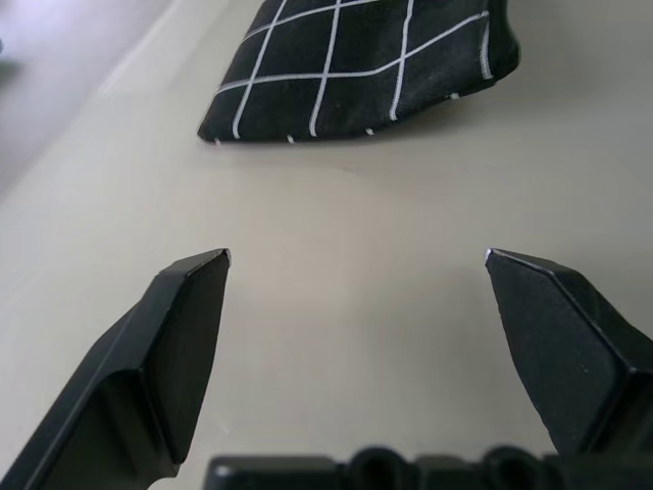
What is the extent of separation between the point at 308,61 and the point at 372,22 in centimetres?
3.1

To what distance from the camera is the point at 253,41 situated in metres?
0.192

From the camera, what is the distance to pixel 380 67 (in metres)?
0.157

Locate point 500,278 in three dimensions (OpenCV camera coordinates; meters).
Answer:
(0.042, 0.007, 0.096)

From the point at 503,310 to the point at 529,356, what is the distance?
0.015 metres

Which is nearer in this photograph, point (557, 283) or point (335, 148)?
point (557, 283)

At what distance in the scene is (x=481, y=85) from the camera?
12.5 centimetres

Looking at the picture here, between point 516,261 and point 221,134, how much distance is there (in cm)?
13.9

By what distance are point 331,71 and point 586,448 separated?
153mm

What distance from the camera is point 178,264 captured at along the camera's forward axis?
0.283 ft

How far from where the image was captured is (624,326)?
0.211ft

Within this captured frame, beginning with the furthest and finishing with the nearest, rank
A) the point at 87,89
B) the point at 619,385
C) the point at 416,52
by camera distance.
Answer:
the point at 87,89, the point at 416,52, the point at 619,385

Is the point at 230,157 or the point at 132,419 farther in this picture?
the point at 230,157

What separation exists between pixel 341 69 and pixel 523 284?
0.394 ft

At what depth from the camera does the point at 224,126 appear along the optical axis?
18.0 centimetres

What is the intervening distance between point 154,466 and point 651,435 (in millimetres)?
79

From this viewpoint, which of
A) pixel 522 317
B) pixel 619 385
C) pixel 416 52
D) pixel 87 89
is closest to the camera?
pixel 619 385

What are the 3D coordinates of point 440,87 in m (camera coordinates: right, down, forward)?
(0.038, -0.054, 0.134)

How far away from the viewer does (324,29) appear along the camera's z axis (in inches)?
6.89

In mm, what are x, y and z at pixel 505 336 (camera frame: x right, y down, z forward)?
(41, 20, 91)

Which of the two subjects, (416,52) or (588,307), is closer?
(588,307)

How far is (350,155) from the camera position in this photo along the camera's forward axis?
0.162 meters

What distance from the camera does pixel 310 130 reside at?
0.535 ft
